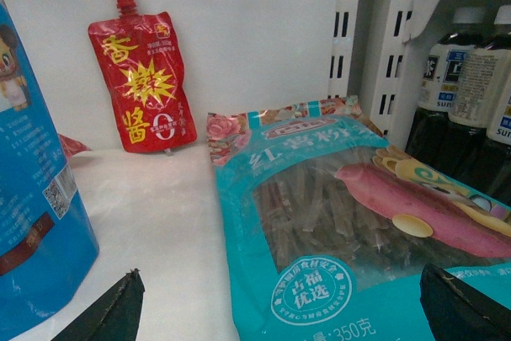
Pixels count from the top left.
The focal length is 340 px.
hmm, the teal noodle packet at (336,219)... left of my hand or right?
right

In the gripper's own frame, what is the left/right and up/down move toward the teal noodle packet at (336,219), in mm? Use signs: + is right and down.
(47, 43)

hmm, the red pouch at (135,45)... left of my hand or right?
left

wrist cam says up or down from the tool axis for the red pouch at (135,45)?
up

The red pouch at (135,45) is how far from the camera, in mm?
374

